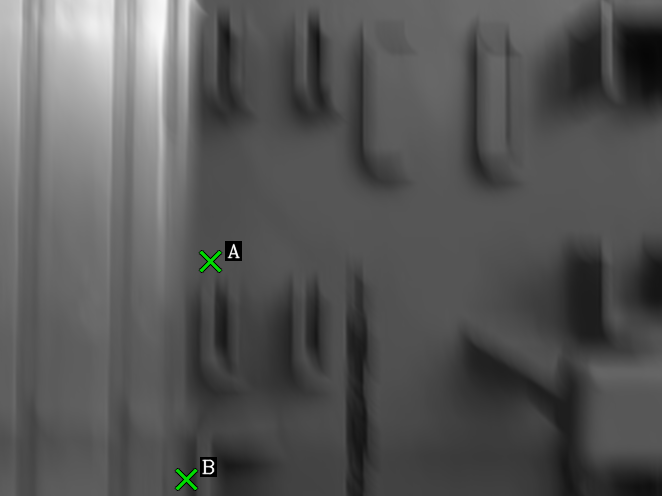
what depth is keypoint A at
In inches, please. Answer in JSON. {"estimate_in": 14.2}
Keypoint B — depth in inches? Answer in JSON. {"estimate_in": 14.5}
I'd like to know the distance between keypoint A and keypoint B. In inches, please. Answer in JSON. {"estimate_in": 3.7}
